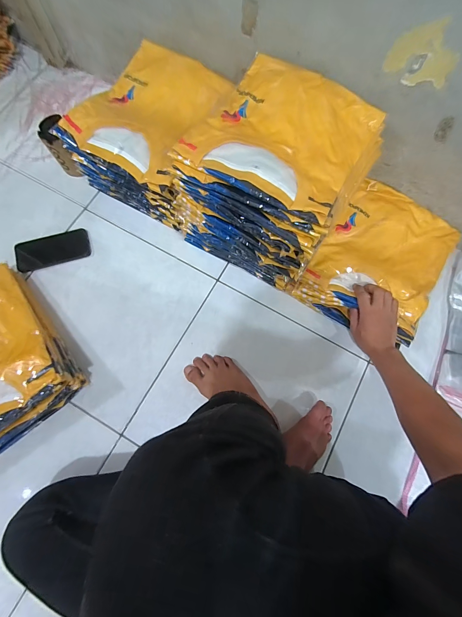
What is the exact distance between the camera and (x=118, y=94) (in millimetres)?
619

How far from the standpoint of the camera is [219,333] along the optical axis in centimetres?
65.1

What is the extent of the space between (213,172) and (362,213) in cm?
39.9

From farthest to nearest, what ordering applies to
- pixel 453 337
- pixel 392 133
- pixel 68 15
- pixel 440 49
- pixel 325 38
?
pixel 68 15 > pixel 453 337 > pixel 392 133 > pixel 325 38 > pixel 440 49

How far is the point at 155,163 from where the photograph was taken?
0.539m

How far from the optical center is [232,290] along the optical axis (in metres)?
0.677

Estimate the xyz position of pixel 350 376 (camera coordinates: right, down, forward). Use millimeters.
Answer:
(271, 155, 628)

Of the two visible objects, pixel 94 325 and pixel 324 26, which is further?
pixel 94 325

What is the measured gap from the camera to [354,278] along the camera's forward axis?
61.2 centimetres

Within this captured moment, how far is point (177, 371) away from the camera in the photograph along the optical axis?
621mm

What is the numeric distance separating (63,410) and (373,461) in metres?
0.663

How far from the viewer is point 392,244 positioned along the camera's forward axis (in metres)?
0.653

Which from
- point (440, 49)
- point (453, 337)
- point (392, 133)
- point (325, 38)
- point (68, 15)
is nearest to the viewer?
point (440, 49)

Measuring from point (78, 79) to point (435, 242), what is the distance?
3.590ft

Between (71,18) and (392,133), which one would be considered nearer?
(392,133)

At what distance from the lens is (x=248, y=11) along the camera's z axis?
0.504 m

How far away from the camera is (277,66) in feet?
1.764

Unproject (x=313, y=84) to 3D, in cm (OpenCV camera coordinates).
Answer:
(15.4, -41.8, 51.7)

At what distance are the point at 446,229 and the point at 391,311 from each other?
0.277 meters

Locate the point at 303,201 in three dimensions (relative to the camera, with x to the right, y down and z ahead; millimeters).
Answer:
(113, -166, 432)

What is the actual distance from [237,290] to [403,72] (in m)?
0.495

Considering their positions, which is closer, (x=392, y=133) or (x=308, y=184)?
(x=308, y=184)

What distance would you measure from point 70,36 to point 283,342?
1.006 meters
